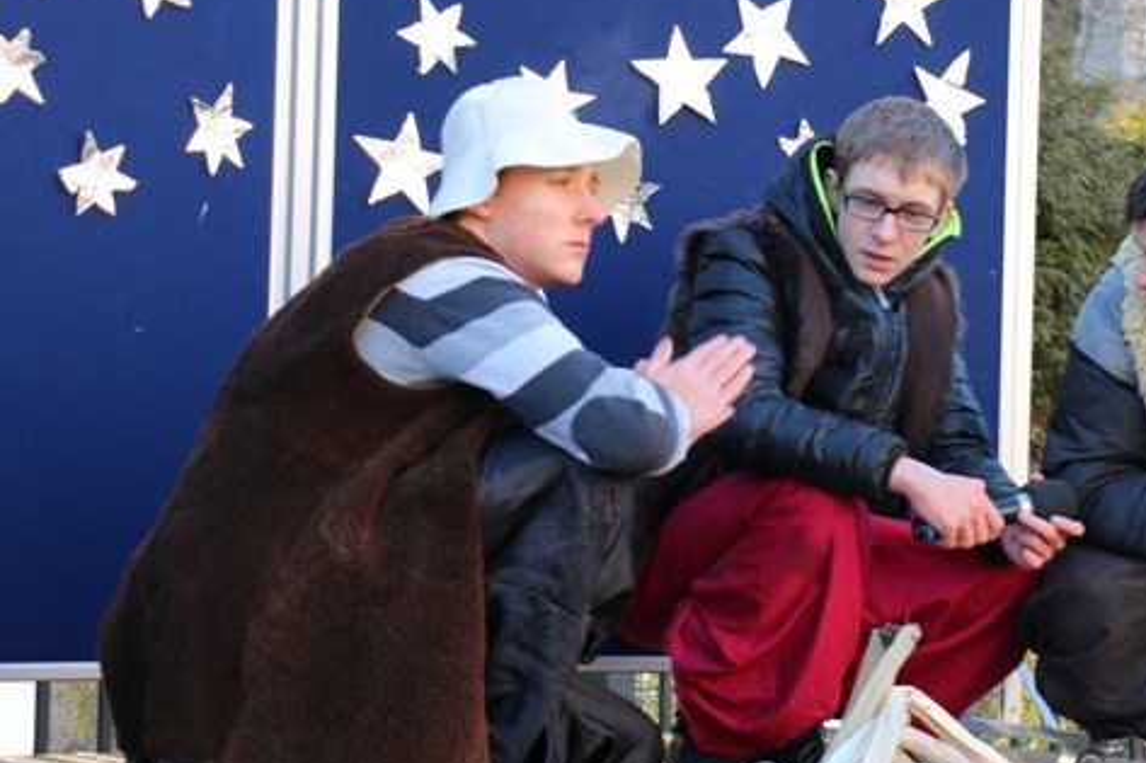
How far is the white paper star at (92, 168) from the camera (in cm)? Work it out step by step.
Opposite edges: (87, 131), (87, 212)
True size ≈ 15.2 cm
Size in pixels = 212 - 131 = 81 px
Focal length ≈ 2500 px
Distance from the camera = focal length * true size / size in pixels = 2500 * 15.2 / 81 = 469.1 cm
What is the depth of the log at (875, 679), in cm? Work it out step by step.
Opposite edges: (903, 623), (831, 752)
True size ≈ 25.6 cm
Size in pixels = sqrt((903 - 831)^2 + (752 - 623)^2) = 148 px
Distance from the camera = focal length * true size / size in pixels = 2500 * 25.6 / 148 = 432.4 cm
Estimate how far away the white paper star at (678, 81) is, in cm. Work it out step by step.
Opposite edges: (673, 26), (673, 116)
True size ≈ 18.8 cm
Size in pixels = 116 - 26 = 90 px
Distance from the camera = focal length * true size / size in pixels = 2500 * 18.8 / 90 = 522.2 cm
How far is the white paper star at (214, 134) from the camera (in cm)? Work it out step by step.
Opposite edges: (230, 83), (231, 165)
True size ≈ 16.0 cm
Size in pixels = sqrt((231 - 230)^2 + (165 - 83)^2) = 82 px
Distance from the camera = focal length * true size / size in pixels = 2500 * 16.0 / 82 = 487.8 cm
